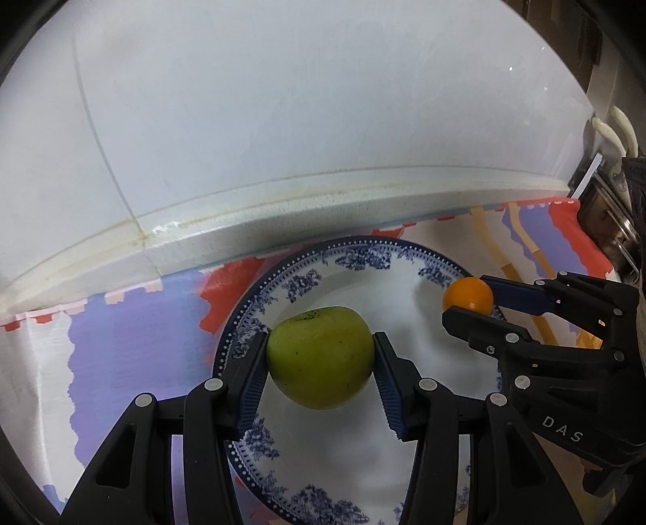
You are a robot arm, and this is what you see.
Prompt: how far away is the blue-and-white plate at column 382, row 464 from the green apple at column 319, row 358
A) 1.7 inches B) 3.7 inches
Response: B)

Prompt: I need the actual distance from the white tiled wall at column 323, row 121 to point column 211, row 85, not the on-screen one.
A) 2.9 inches B) 1.5 inches
Response: A)

Prompt: What's the depth of the blue-and-white plate at column 382, row 464 in this frame?
A) 13.6 inches B) 7.8 inches C) 23.9 inches D) 4.4 inches
Response: D)

